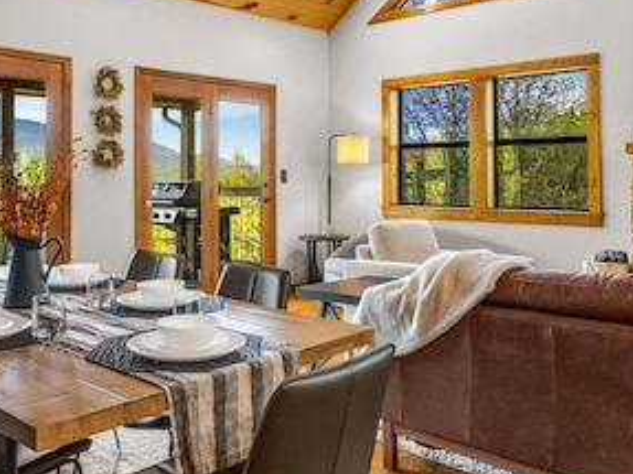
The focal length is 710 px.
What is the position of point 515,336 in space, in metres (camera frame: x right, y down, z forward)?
(0.64, 0.32, 2.33)

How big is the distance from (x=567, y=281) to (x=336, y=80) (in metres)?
5.19

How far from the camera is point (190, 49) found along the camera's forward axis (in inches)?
231

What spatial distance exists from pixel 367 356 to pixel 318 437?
163 mm

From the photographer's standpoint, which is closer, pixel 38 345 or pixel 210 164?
pixel 38 345

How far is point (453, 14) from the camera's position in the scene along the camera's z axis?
627cm

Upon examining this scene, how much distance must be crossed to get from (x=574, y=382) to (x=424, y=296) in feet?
1.81

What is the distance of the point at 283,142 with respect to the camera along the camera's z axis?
674 cm

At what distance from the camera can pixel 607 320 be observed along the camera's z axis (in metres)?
2.19

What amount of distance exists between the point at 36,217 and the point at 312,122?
519cm

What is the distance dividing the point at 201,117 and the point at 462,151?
2.31m

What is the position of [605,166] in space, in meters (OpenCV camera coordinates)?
(2.19, -0.54, 5.46)

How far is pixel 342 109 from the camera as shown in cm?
711

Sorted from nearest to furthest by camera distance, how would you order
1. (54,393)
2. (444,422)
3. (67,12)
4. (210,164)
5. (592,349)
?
(54,393)
(592,349)
(444,422)
(67,12)
(210,164)

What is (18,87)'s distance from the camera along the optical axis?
4.84 m

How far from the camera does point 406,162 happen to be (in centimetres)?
678

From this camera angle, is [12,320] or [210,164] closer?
[12,320]

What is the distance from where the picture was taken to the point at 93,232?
526 centimetres

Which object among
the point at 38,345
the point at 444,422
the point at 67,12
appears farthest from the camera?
the point at 67,12

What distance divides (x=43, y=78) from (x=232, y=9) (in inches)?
77.0

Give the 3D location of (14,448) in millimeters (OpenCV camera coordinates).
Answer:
(-598, 418, 1404)

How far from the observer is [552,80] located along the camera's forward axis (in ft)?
19.1

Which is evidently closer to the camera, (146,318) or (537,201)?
(146,318)
